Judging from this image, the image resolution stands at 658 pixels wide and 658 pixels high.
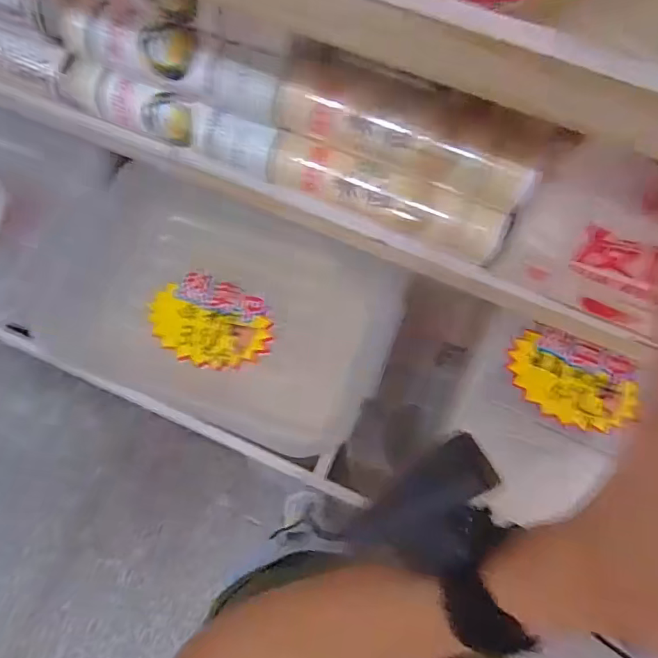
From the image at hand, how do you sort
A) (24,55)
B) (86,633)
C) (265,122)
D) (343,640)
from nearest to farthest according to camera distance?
(343,640), (265,122), (24,55), (86,633)

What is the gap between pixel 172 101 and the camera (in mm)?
514

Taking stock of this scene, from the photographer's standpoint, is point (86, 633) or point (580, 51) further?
point (86, 633)

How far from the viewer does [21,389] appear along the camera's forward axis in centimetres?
163.6

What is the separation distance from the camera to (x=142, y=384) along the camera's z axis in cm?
64.4

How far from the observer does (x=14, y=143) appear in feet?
2.39

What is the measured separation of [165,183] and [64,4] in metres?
0.21

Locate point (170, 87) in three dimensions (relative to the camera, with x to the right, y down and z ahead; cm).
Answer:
(-16.7, -25.5, 50.3)

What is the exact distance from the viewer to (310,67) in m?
0.43

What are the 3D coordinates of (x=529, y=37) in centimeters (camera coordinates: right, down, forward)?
(10.5, -15.2, 24.8)

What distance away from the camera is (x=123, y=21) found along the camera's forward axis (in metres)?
0.48

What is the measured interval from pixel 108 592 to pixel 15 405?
0.75 m

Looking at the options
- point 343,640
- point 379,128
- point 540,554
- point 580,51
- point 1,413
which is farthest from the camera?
point 1,413

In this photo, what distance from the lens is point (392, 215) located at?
48.8 centimetres

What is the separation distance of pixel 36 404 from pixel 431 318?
1390 millimetres

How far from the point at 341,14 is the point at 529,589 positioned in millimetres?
311

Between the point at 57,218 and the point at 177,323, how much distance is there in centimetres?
23.3

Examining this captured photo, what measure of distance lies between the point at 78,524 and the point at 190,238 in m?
1.07

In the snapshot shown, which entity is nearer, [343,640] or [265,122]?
[343,640]

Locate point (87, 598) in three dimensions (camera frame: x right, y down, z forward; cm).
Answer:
(-65.8, 73.3, 129.6)

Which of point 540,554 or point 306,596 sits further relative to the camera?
point 306,596

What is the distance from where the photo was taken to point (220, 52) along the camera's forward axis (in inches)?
17.98

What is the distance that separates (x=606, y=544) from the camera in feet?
0.57
